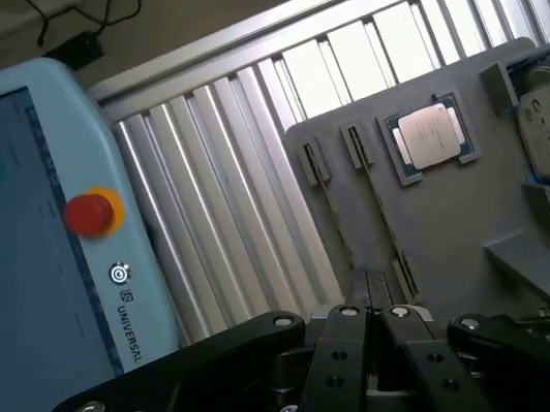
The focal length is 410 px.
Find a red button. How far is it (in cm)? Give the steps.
Position in the image: (88, 213)
Endpoints: (88, 194), (88, 234)
Span in pixels = 234 - 194 = 40 px
True span ≈ 2.9 cm
Distance = focal length * true span / span in pixels = 410 * 2.9 / 40 = 29.7 cm
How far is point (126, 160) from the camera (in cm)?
34.8
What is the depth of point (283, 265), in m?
0.343
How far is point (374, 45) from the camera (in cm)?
33.4
